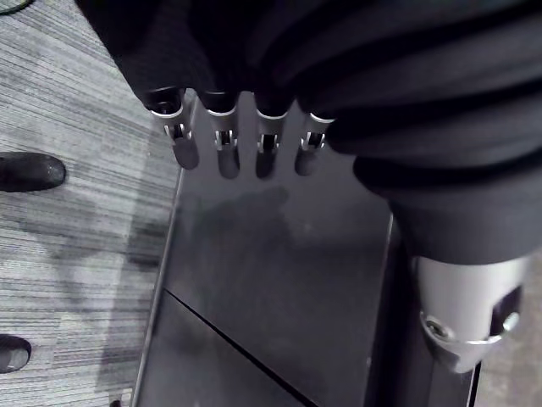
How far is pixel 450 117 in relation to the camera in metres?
0.040

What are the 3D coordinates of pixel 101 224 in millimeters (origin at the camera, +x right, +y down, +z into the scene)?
(-374, 31, 540)

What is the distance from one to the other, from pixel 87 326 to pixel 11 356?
12.3 centimetres

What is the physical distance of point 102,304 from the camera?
0.547m

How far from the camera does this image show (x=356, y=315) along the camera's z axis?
0.138 m

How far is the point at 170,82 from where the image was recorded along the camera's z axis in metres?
0.068

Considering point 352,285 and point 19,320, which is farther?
point 19,320

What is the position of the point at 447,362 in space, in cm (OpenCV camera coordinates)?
(4.5, 4.0, 6.6)

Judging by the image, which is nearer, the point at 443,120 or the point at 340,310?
the point at 443,120

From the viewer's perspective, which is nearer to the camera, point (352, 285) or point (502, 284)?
point (502, 284)

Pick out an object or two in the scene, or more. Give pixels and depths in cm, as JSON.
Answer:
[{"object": "dark cabinet", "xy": [279, 280], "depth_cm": 18.9}]

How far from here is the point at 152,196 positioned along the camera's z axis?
60.3 centimetres

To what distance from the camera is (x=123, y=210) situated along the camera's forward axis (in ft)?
1.858

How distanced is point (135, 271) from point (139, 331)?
0.476 feet

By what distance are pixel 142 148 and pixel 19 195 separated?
0.772 feet

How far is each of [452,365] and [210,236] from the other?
25.6cm

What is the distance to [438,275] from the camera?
56mm

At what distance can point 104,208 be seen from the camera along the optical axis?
543mm
